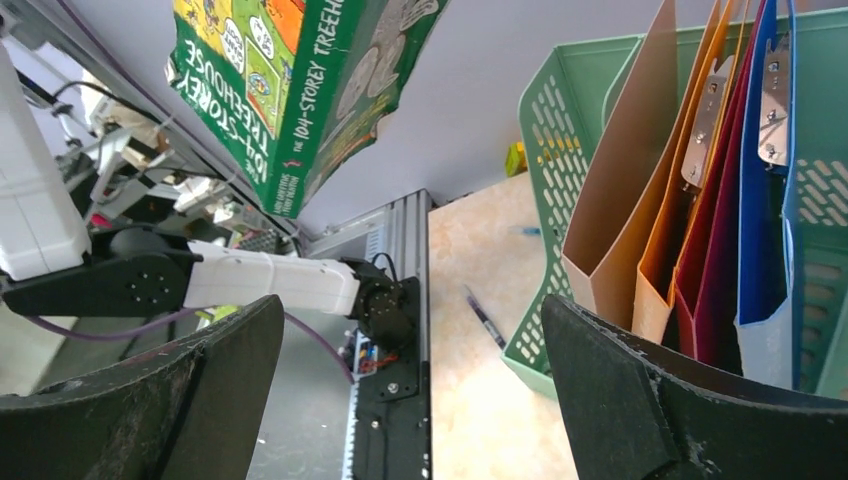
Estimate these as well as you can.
How far am I from the blue folder at 769,297, measured at the fingertips in mm?

146 mm.

